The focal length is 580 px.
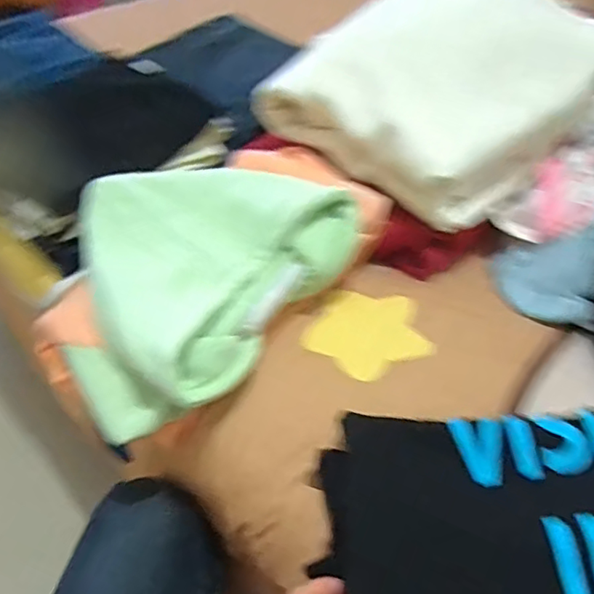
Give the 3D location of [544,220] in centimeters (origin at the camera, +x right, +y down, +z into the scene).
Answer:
(23.5, -7.0, 60.4)

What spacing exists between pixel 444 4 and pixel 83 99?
0.425 m

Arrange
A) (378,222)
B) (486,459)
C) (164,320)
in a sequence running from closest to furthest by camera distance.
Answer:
(486,459) < (164,320) < (378,222)

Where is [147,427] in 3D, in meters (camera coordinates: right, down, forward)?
(-0.127, 0.111, 0.470)

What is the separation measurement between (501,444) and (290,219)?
266 mm

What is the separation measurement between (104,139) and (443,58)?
419 mm

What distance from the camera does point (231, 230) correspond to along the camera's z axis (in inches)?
21.27

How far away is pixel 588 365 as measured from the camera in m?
0.560

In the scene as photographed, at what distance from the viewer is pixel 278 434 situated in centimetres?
48.9

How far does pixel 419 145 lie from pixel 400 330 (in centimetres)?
17.4

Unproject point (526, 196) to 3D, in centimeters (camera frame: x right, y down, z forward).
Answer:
(23.1, -9.9, 64.1)

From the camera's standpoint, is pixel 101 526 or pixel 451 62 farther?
pixel 451 62

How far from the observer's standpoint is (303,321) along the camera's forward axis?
22.21 inches

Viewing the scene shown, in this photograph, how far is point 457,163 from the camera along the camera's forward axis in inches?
22.63

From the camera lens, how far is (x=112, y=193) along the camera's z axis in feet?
1.737

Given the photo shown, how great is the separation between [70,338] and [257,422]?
21.0 cm

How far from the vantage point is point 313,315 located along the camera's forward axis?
571 mm

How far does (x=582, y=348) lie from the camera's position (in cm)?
57.4

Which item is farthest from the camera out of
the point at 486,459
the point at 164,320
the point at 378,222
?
the point at 378,222

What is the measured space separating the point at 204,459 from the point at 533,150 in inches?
19.16

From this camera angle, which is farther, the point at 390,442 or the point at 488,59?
the point at 488,59

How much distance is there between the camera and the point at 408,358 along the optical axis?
0.558 m

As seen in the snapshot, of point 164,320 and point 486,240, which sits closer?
point 164,320
